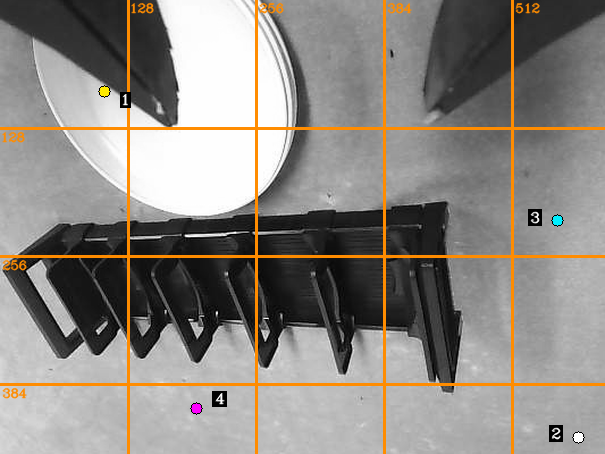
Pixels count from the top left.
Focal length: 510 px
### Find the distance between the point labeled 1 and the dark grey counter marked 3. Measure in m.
0.362 m

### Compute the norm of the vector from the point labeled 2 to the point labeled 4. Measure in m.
0.425 m

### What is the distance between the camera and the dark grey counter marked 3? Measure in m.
0.366 m

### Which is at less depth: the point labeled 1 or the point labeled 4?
the point labeled 1

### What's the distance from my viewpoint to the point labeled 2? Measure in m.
0.469 m

